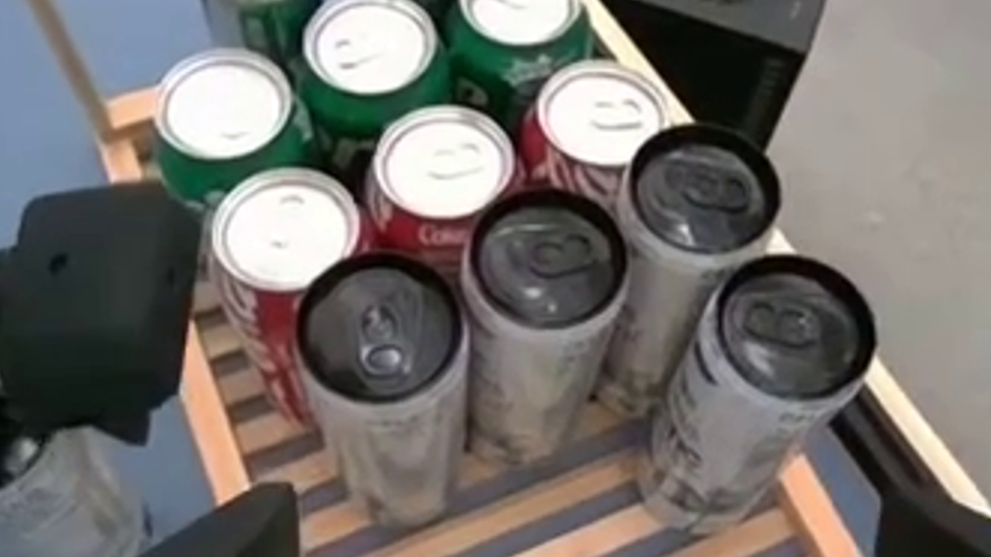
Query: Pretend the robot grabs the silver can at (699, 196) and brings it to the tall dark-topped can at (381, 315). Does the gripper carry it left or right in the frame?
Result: Left.
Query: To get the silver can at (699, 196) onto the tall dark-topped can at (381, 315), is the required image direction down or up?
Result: Down.
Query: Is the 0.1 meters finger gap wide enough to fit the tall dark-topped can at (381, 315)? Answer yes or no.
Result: Yes.
